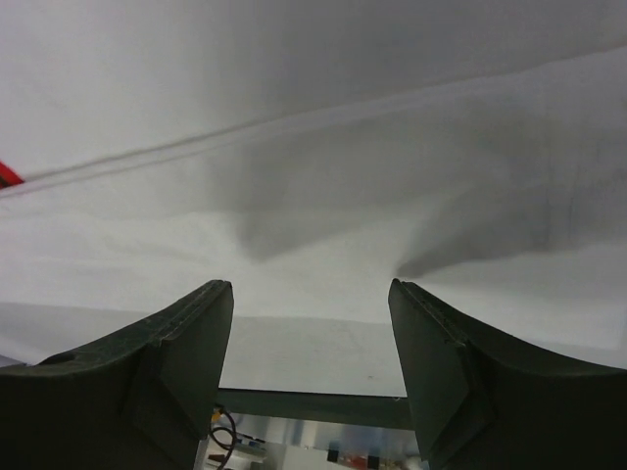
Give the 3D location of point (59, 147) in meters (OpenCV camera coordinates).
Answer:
(-0.088, -0.030, 0.133)

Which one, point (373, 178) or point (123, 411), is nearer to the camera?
point (123, 411)

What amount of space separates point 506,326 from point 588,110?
122mm

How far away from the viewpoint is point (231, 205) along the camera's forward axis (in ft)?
0.45

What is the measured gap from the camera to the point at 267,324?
23.9 cm

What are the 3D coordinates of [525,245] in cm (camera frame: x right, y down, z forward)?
(7.0, 0.4, 12.6)

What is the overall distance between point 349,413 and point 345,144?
1.373ft

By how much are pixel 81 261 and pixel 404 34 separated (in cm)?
21.1

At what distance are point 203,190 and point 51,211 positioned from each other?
8.7 cm

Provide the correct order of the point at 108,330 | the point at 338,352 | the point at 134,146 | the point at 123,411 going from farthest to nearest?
the point at 108,330 → the point at 338,352 → the point at 134,146 → the point at 123,411

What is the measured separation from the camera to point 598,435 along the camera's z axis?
0.152 ft

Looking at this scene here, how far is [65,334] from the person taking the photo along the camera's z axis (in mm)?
391

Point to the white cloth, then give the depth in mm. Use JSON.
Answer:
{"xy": [323, 196], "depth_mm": 124}

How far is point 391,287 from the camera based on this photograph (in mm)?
150

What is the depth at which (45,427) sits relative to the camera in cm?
5.0

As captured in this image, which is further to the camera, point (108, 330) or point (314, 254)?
point (108, 330)

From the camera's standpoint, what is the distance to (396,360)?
0.836 feet

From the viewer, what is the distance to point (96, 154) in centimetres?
13.2
